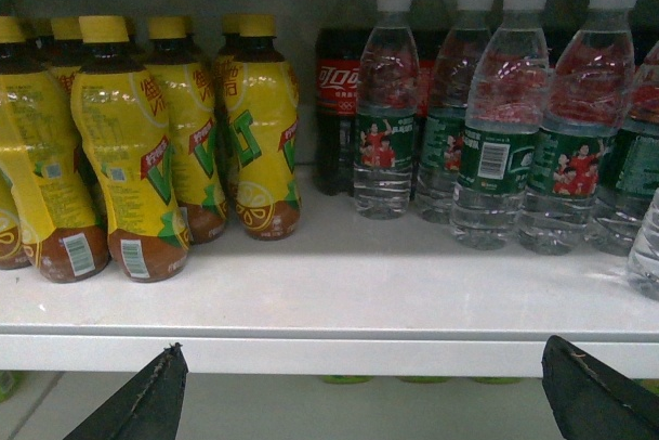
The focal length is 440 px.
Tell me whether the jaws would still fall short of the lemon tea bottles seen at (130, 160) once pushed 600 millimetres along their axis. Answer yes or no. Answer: No.
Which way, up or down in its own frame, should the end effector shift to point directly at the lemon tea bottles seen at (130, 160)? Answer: Down.
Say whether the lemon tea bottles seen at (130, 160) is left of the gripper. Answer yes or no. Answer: Yes.
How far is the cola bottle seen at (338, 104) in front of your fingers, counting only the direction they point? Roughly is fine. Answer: 44 centimetres.
